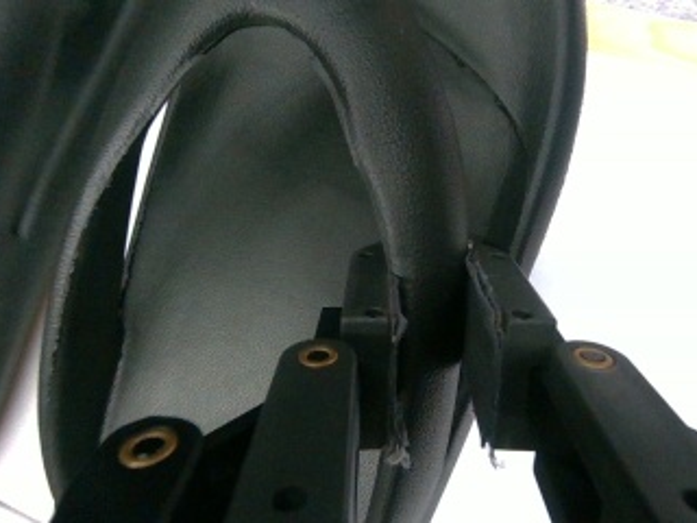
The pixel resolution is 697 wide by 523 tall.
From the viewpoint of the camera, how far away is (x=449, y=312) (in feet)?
0.32

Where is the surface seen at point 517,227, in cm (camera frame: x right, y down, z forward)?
(5.9, -1.2, 16.1)

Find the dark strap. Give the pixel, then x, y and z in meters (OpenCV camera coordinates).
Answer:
[432,295], at (0.017, 0.007, 0.096)

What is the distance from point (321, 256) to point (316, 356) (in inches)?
3.91

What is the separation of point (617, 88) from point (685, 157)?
6.7 cm

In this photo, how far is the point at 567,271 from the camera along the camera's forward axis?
31.6 centimetres

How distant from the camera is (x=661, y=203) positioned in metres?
0.31

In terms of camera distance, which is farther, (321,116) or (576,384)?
(321,116)

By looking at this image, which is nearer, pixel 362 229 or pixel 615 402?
pixel 615 402

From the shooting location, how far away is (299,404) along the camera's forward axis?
0.06 metres

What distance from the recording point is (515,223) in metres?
0.16

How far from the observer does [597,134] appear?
323mm

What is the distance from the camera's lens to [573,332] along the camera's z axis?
0.31 meters

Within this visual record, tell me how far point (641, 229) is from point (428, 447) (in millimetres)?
282

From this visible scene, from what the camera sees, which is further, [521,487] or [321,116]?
[521,487]

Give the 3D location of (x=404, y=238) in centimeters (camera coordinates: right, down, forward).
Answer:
(1.1, -0.4, 9.2)

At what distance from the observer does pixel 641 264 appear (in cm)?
30.7

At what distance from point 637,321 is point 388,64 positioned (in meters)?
0.29
